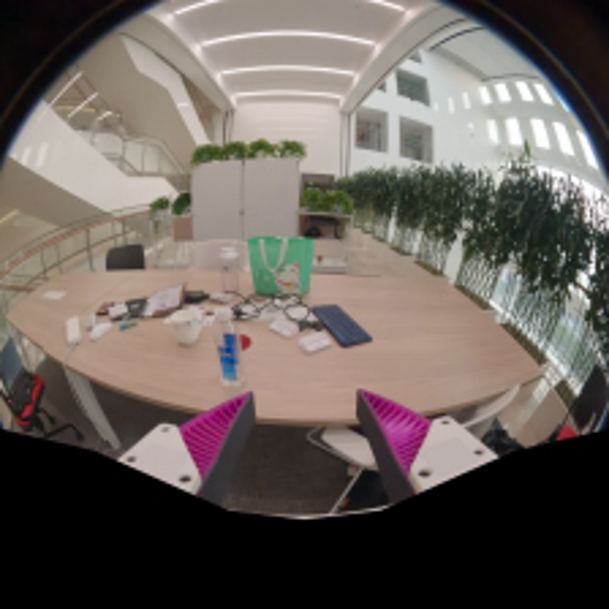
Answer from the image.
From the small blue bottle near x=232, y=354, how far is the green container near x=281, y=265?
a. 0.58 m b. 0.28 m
a.
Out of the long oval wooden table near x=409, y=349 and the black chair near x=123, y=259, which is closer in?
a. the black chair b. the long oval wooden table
b.
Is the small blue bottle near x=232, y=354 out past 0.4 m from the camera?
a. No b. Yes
b.
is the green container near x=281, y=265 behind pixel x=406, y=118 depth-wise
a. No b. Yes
a.
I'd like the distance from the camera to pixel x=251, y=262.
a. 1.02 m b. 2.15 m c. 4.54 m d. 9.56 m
a.
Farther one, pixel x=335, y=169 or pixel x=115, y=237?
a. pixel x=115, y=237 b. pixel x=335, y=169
b.
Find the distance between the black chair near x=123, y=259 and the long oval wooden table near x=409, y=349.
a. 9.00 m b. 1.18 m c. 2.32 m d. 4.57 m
c.
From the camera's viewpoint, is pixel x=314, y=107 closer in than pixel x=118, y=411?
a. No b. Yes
a.
